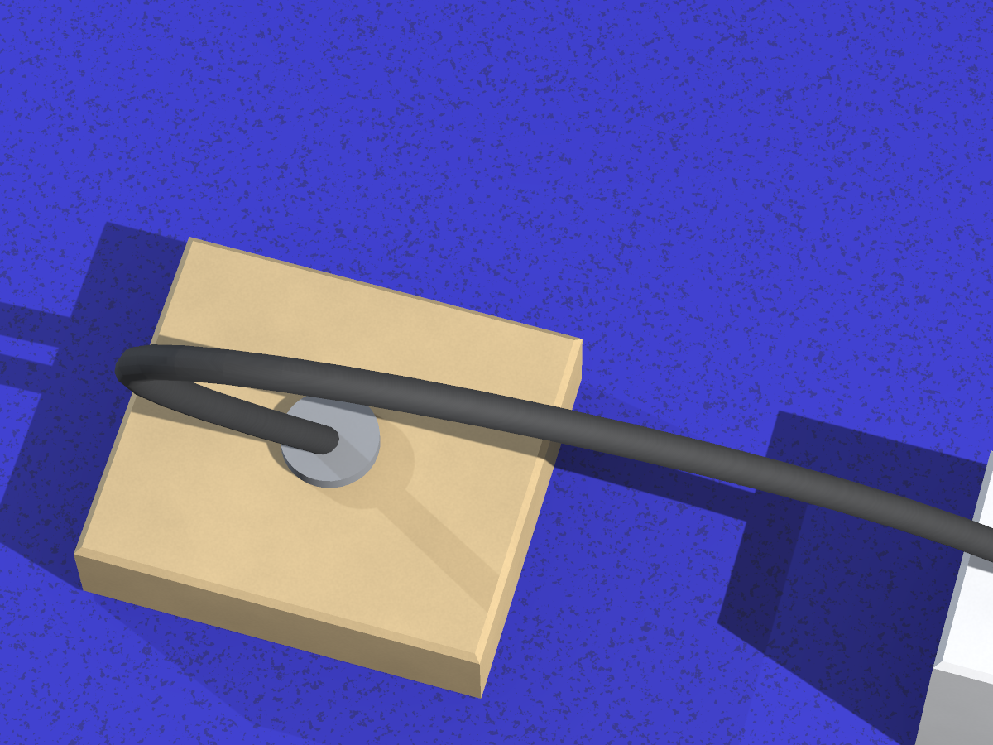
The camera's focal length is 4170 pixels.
At what distance from the camera does the spot at pixel (232, 335) appear? (Unit: centimetres) Answer in JSON. -> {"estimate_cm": 124}
Camera distance of the spot at pixel (918, 81)? (Unit: centimetres) Answer in JSON. -> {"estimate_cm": 131}
Is the spot at pixel (667, 411) nearer to the camera than the spot at pixel (897, 511), or the other way round? Answer in JSON. -> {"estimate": "spot at pixel (897, 511)"}
Camera-to-spot at pixel (990, 694) range? (Unit: centimetres) Answer in JSON. -> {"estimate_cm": 116}
depth of the spot at pixel (442, 332)
(Unit: centimetres) Answer in JSON. -> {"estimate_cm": 124}
What depth does the camera see the spot at pixel (535, 166) at? (Unit: centimetres) Answer in JSON. -> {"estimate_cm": 130}
In three-dimensional space, how far apart are the spot at pixel (990, 694) and the spot at pixel (442, 332)? (Unit: centimetres) Answer in JSON. -> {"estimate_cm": 20}
